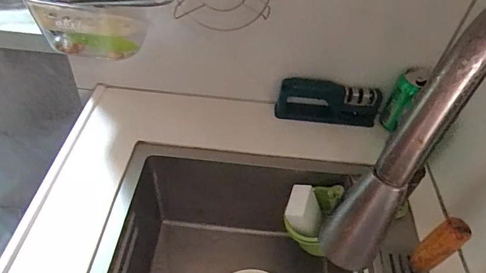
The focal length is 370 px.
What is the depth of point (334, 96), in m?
0.661
